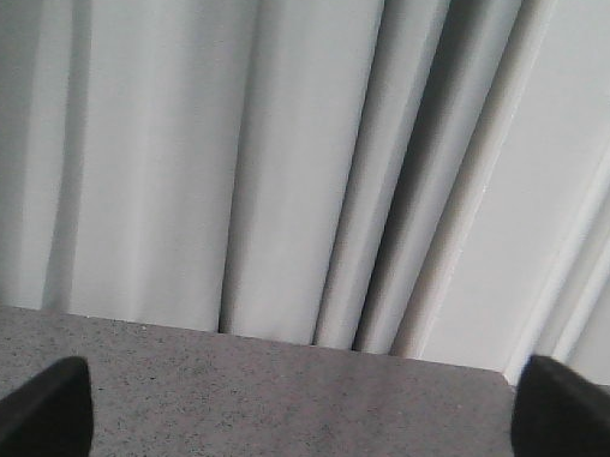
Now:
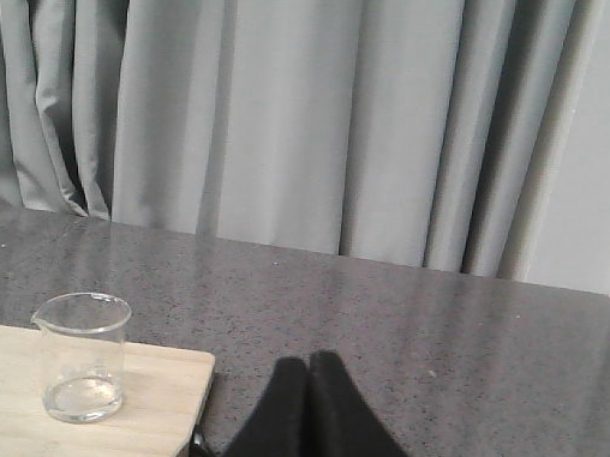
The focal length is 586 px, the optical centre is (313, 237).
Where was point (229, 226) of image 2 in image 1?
[85, 298]
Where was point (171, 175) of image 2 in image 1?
[7, 236]
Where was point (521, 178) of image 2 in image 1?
[424, 251]
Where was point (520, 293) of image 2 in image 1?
[414, 380]
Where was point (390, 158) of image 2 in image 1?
[280, 227]
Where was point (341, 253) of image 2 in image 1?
[221, 328]
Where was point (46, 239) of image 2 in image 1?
out of view
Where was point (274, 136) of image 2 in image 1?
[139, 198]
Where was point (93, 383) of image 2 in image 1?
out of view
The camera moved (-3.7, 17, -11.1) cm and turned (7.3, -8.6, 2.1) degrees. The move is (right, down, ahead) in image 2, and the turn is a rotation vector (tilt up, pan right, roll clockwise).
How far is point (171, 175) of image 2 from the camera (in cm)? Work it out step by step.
Same point in image 1: (7, 236)
Lens distortion: small
Without the rotation = (7, 236) rotated by (-7.3, 8.6, -2.1) degrees = (111, 318)
Shift in y = 318 - 175 = 143 px
Pixels from centre = 318 - 237 = 81 px
Depth = (focal length * move down - pixels from centre * move ahead) / shift = (586 * 17 - 81 * (-11.1)) / 143 = (9962 - (-899.1)) / 143 = 10861.1 / 143 = 76.0 cm
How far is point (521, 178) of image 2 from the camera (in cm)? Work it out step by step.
Same point in image 1: (424, 251)
Lens distortion: small
Without the rotation = (424, 251) rotated by (-7.3, 8.6, -2.1) degrees = (522, 323)
Shift in y = 323 - 178 = 145 px
Pixels from centre = 323 - 237 = 86 px
Depth = (focal length * move down - pixels from centre * move ahead) / shift = (586 * 17 - 86 * (-11.1)) / 145 = (9962 - (-954.6)) / 145 = 10916.6 / 145 = 75.3 cm
